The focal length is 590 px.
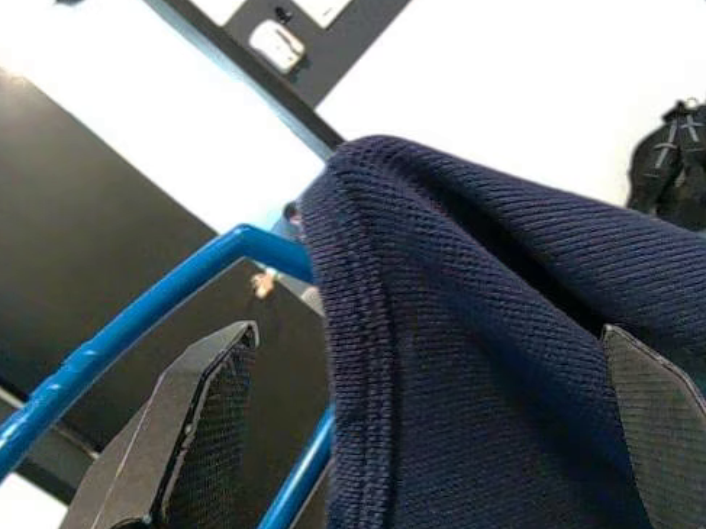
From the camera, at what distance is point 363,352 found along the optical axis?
10.3cm

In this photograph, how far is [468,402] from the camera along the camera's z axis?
10.9cm

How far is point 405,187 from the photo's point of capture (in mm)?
110

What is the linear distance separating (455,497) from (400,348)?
0.096 ft

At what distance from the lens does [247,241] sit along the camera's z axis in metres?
0.11

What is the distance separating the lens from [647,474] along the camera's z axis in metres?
0.09

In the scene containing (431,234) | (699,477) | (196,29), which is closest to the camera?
(699,477)

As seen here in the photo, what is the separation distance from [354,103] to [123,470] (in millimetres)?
986

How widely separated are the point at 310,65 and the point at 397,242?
3.156 feet

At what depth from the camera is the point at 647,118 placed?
3.471 feet

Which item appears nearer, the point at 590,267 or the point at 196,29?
the point at 590,267

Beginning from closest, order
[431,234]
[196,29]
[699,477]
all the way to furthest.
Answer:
[699,477], [431,234], [196,29]

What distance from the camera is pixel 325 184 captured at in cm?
11.3

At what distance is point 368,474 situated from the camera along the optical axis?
0.331 feet

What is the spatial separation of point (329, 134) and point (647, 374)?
3.130 feet

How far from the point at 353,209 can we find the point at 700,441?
0.07 meters

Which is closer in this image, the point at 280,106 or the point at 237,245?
the point at 237,245

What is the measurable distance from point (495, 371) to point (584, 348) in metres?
0.02

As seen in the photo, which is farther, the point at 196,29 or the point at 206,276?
the point at 196,29

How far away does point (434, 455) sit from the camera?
105 mm

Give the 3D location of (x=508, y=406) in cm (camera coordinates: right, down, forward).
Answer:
(3.0, 2.7, 11.2)

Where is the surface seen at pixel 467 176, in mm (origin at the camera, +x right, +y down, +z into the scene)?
(22, -18, 114)

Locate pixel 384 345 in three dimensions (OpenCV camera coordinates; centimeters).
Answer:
(0.6, 1.4, 10.3)
